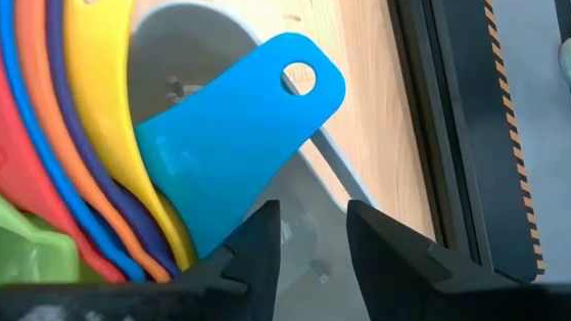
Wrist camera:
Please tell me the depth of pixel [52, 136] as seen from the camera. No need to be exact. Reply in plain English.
Estimated at 84 mm.
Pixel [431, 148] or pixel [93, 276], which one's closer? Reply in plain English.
Pixel [93, 276], by the look of it.
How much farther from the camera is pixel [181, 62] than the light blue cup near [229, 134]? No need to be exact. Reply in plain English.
About 28 mm.
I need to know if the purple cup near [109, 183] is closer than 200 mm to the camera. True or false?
true
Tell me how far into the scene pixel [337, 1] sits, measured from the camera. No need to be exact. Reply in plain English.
190 mm, roughly.
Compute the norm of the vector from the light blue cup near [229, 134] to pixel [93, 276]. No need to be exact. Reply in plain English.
Just about 51 mm.
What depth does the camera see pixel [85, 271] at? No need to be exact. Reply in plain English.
Around 81 mm.
